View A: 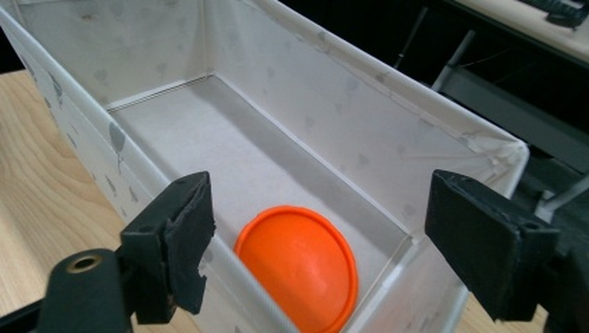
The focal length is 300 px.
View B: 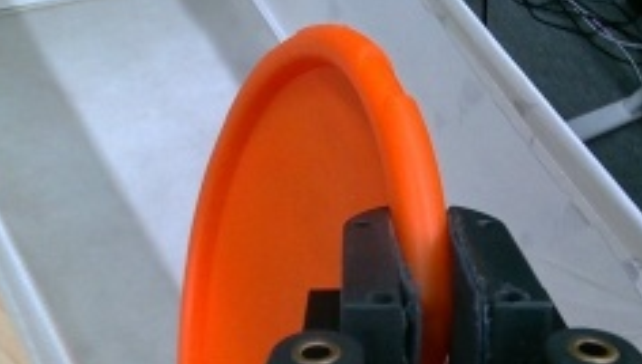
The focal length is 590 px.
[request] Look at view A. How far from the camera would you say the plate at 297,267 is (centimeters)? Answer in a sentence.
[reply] The camera is separated from the plate at 297,267 by 33.5 centimeters.
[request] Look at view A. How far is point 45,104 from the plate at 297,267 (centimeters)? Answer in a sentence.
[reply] The straight-line distance between point 45,104 and the plate at 297,267 is 43.8 centimeters.
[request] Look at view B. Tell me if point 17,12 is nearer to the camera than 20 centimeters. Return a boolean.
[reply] False
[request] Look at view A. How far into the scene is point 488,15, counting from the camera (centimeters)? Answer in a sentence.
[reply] The distance from the camera to point 488,15 is 86.9 centimeters.
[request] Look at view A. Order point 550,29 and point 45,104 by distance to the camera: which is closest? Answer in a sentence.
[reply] Comparing point 550,29 with point 45,104, the nearer to the camera is point 45,104.
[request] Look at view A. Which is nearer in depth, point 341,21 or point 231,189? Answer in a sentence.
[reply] Between point 341,21 and point 231,189, the one closer to the camera is point 231,189.
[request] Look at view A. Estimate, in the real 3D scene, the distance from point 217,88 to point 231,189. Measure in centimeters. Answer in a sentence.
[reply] The distance separating point 217,88 and point 231,189 is roughly 22.1 centimeters.
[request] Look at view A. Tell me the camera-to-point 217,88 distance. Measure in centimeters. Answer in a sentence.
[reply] Point 217,88 is at a depth of 53.8 centimeters.
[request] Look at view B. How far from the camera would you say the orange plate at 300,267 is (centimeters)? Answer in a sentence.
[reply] The camera sees the orange plate at 300,267 at a depth of 19.8 centimeters.
